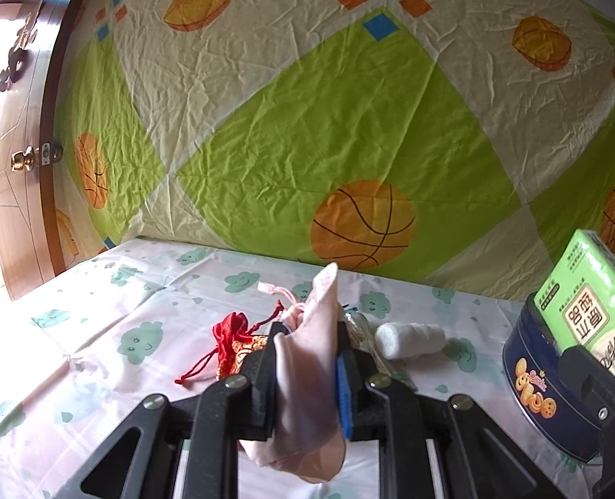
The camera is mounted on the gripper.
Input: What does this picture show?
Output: A black gripper holds a pale pink piece of fabric over a table with a patterned cover, with a red pouch, a white bottle-like object, a dark blue tub and a green box nearby, and a basketball-print sheet hanging behind.
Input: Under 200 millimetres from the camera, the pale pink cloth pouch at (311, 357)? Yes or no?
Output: yes
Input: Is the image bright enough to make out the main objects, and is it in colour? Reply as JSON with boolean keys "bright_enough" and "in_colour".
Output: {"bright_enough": true, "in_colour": true}
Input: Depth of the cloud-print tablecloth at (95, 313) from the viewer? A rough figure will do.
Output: I'd estimate 243 millimetres.
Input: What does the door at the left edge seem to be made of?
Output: The door seems to be made of brown wood.
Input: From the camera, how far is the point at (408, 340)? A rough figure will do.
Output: Somewhere near 226 millimetres.
